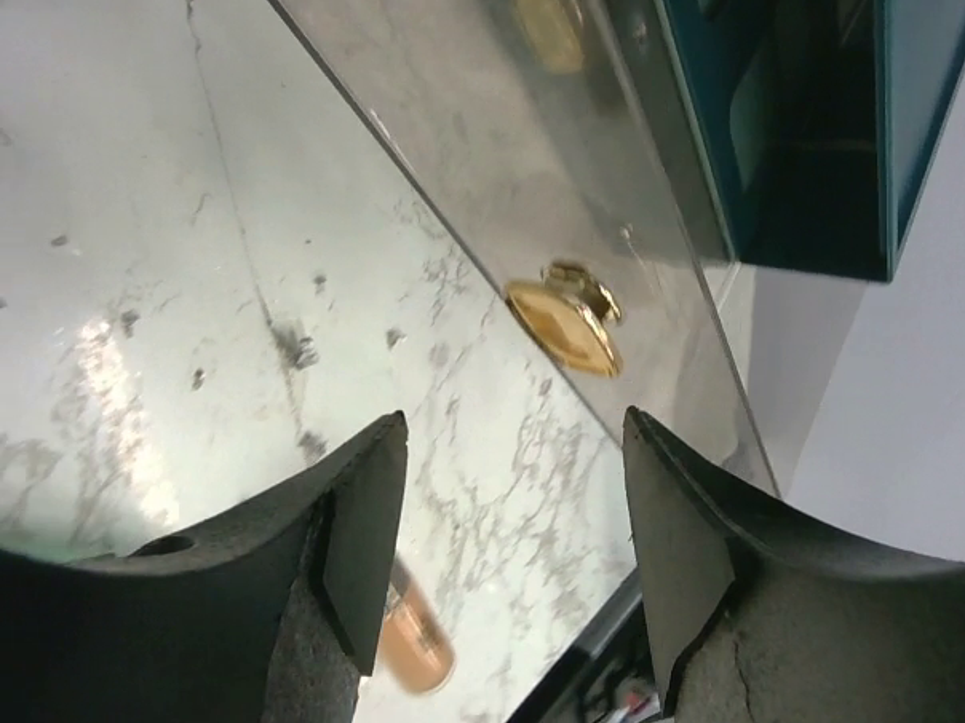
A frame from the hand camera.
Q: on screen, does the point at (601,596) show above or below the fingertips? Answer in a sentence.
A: The point at (601,596) appears below the fingertips in the photo.
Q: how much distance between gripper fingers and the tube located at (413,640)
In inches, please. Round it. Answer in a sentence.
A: The tube located at (413,640) is located 7 in from the end effector's fingertips.
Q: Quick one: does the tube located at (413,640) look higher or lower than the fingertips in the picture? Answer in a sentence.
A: In the picture, the tube located at (413,640) appears lower than the fingertips.
